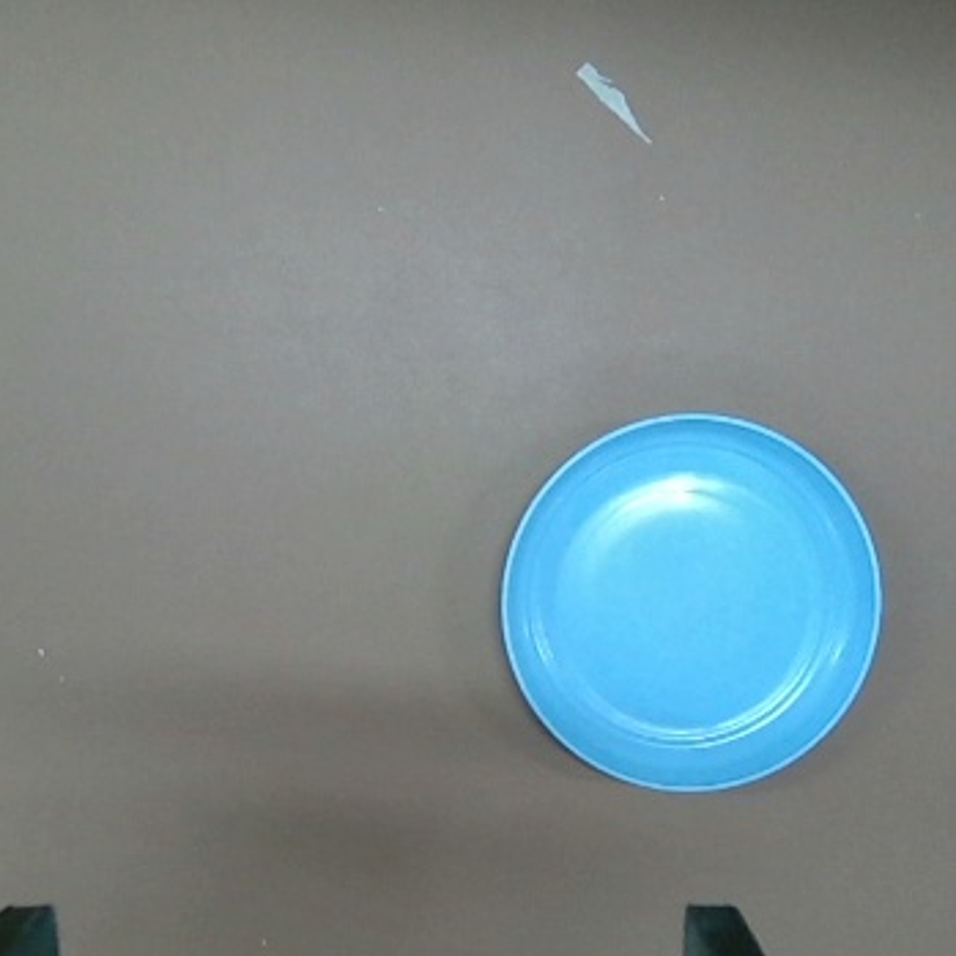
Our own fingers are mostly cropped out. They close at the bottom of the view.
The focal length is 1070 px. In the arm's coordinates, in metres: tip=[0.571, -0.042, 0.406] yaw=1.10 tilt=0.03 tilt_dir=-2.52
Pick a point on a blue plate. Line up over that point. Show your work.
Blue plate: pixel (691, 598)
Spot straight below the gripper: (441, 587)
Error right in the picture ≈ 0.132 m
Error up in the picture ≈ -0.007 m
Picture right, in the arm's axes = (cos(yaw), sin(yaw)) = (cos(1.10), sin(1.10)) = (0.454, 0.891)
Picture up, in the arm's axes = (-sin(yaw), cos(yaw)) = (-0.891, 0.454)
Move = error right × picture right + error up × picture up = 0.132 × (0.454, 0.891) + (-0.007) × (-0.891, 0.454) = (0.066, 0.114) m
New position = tip + move = (0.571, -0.042) + (0.066, 0.114) = (0.637, 0.072) m
Length of the move = √(0.066² + 0.114²) = 0.132 m
Lined up before moving (within 0.02 m)? 0.132 ≥ 0.02, so no
